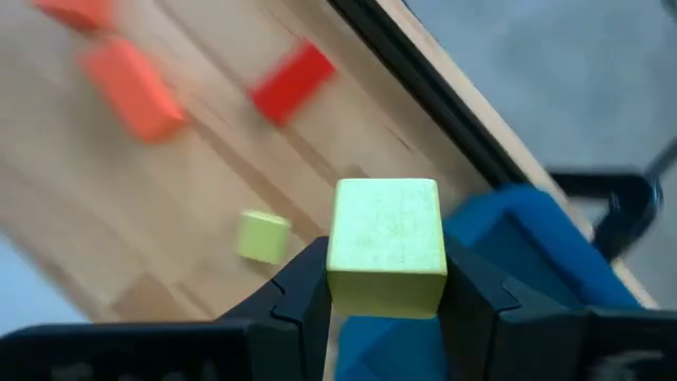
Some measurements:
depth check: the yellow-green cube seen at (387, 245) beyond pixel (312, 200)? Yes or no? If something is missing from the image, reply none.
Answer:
no
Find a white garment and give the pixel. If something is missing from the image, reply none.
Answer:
none
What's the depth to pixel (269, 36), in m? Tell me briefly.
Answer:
Depth: 0.257 m.
